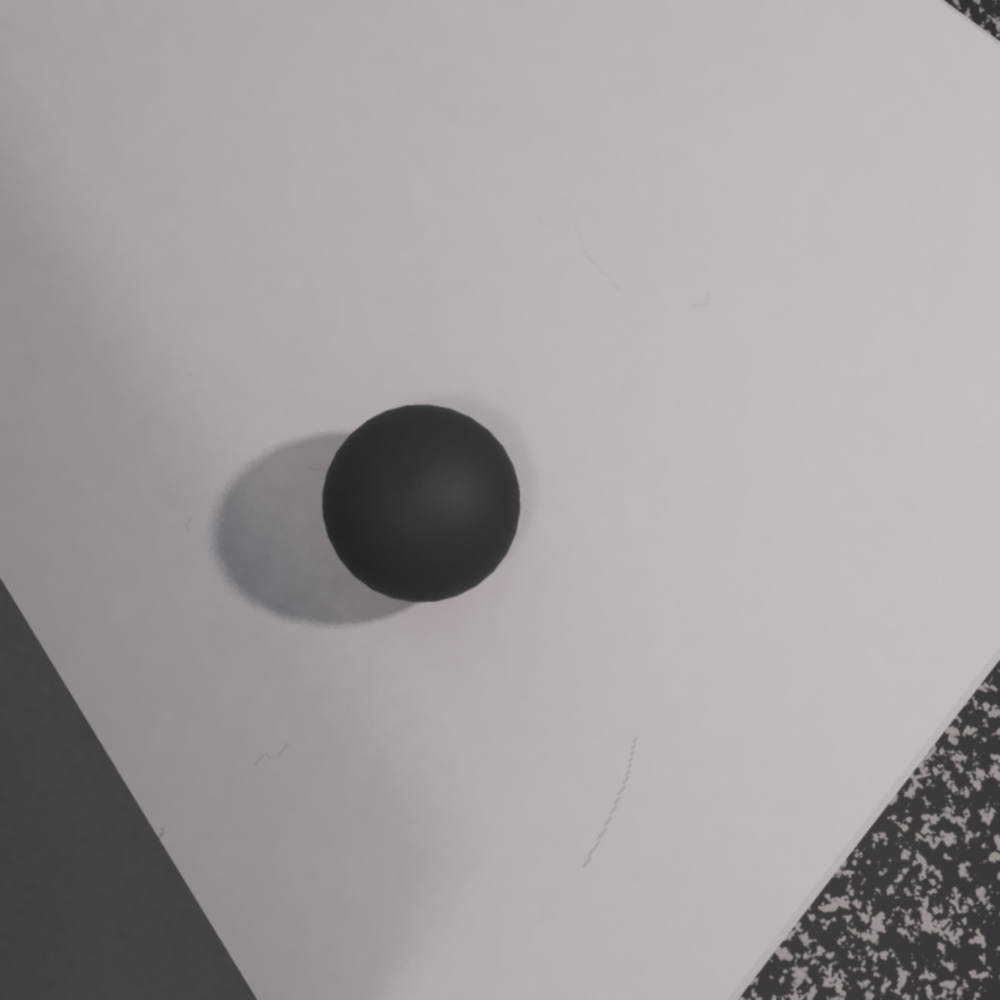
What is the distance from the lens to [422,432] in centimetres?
31.8

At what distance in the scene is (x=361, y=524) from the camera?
1.038 ft

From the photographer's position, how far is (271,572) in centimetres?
35.0

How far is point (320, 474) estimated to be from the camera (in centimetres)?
35.4

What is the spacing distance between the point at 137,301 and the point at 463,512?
0.320 ft

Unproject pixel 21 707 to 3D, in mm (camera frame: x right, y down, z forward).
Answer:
(-85, 37, 295)

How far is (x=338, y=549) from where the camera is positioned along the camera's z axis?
32.5cm

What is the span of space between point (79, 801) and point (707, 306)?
16.8 cm

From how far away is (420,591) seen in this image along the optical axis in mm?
323

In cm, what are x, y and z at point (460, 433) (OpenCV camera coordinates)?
(-0.8, -1.3, 32.1)

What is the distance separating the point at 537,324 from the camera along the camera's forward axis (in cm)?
36.1

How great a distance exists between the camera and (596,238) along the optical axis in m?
0.365

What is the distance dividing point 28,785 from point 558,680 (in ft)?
0.391

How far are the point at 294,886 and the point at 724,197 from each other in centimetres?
17.4

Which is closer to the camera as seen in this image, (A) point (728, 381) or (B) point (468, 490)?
(B) point (468, 490)

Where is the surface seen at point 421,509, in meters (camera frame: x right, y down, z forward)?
(-0.015, 0.002, 0.313)

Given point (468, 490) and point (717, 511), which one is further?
point (717, 511)

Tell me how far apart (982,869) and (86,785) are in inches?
31.15

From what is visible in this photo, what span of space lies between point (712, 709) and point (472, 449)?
0.253ft

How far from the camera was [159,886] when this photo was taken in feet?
1.024
